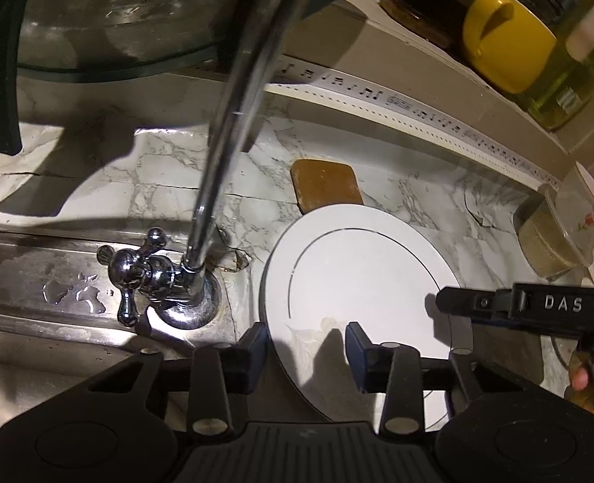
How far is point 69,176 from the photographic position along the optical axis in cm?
16.9

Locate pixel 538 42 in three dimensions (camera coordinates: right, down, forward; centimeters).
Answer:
(19.8, -16.8, 17.8)

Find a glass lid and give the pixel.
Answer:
(113, 16)

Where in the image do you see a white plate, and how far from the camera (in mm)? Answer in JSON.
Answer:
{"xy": [354, 275], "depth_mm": 207}

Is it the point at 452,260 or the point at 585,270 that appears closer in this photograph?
the point at 452,260

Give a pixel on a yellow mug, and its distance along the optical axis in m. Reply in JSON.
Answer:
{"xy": [503, 38], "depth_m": 0.189}

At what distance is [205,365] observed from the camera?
3.35 inches

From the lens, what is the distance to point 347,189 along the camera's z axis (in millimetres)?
235

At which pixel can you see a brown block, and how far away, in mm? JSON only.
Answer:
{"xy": [326, 183], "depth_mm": 230}

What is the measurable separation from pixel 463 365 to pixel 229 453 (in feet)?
0.225

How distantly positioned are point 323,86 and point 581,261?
1.119 ft

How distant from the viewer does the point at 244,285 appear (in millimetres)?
187

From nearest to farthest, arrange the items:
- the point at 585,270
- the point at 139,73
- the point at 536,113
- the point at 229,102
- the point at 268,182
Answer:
the point at 229,102 < the point at 139,73 < the point at 268,182 < the point at 536,113 < the point at 585,270

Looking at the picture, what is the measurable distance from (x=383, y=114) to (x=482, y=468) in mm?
240

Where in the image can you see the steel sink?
[25,376]

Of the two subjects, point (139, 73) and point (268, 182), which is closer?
point (139, 73)

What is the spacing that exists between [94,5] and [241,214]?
16.4 centimetres

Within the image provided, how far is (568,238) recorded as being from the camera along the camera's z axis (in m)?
0.269

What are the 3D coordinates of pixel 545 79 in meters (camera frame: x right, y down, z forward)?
(0.241, -0.161, 0.223)

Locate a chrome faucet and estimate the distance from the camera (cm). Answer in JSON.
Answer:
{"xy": [223, 135], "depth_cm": 8.2}

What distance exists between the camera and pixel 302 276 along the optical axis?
0.617ft

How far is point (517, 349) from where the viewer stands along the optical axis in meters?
0.241

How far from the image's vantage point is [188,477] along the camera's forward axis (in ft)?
0.142
